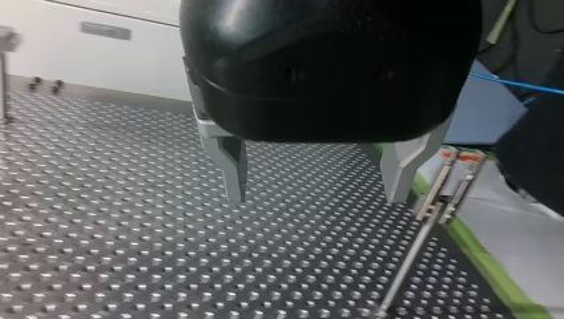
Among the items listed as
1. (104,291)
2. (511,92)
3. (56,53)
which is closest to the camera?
(104,291)

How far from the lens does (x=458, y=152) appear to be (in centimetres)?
28.8

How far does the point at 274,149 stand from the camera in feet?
2.008

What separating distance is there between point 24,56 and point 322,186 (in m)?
0.879

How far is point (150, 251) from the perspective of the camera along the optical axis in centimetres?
35.8

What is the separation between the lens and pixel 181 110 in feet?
2.139

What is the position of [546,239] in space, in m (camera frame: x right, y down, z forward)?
(0.393, 0.103, 0.615)

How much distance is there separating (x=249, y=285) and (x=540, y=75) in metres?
1.025

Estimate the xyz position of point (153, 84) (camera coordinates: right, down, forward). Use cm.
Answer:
(-36.4, -24.1, 111.0)

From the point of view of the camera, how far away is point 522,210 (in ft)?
2.322

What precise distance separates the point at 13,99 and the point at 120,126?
5.64 inches

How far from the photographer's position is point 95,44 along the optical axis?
3.360 ft

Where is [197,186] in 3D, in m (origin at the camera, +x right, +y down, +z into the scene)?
(-0.103, 0.017, 0.467)

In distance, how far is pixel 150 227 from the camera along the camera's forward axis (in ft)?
1.264

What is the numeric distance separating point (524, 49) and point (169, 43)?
0.945 meters

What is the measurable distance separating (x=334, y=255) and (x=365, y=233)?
7.1cm

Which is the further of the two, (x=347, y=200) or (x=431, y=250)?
(x=347, y=200)

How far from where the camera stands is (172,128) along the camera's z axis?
58.7 cm

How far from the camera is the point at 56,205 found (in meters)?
0.379

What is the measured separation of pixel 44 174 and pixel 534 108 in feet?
2.949

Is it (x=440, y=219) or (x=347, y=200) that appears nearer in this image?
(x=440, y=219)

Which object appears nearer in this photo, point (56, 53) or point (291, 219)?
point (291, 219)

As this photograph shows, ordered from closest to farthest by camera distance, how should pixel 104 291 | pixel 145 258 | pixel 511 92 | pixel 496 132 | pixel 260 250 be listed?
pixel 104 291 → pixel 145 258 → pixel 260 250 → pixel 496 132 → pixel 511 92
